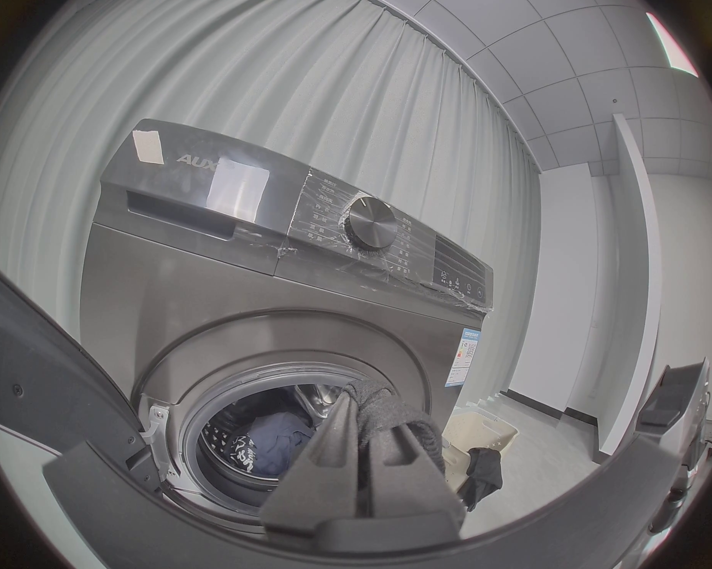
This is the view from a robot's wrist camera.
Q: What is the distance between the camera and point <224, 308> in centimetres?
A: 16.7 centimetres
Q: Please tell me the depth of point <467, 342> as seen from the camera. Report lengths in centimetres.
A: 32.4 centimetres
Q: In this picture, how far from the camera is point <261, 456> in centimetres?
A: 32.9 centimetres
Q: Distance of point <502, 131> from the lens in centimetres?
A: 135.6 centimetres
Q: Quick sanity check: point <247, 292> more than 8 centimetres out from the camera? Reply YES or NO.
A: YES
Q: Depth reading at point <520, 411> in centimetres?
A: 140.3 centimetres
